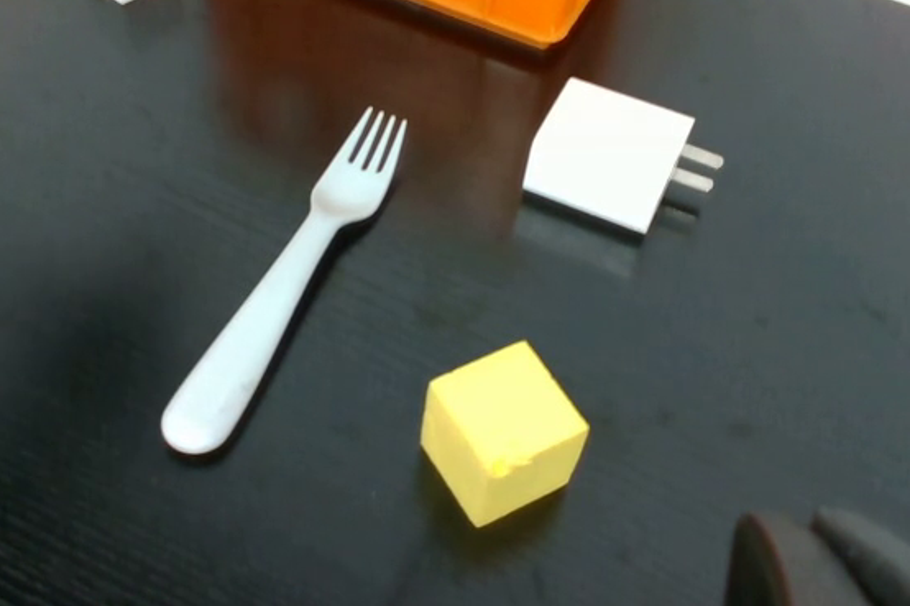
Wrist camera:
[request] Any idea how wide the yellow cube is? Give it in meters.
[reply] about 0.05 m
[request] What depth does the camera see the yellow cube at? Give it in meters.
[reply] about 0.29 m
